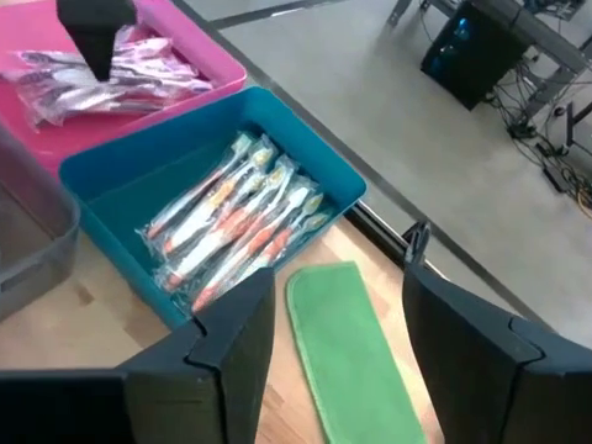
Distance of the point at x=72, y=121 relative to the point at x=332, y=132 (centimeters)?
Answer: Estimated: 161.3 cm.
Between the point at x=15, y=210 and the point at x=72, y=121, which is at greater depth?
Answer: The point at x=72, y=121 sits farther back.
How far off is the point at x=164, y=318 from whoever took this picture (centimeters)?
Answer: About 34.4 cm from the camera.
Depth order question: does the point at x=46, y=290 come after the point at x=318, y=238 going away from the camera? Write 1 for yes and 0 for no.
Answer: 0
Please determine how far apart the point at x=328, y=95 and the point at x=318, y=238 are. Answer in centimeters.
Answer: Close to 179.1 cm.
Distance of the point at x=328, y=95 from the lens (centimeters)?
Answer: The camera is 211.5 cm from the point at x=328, y=95.
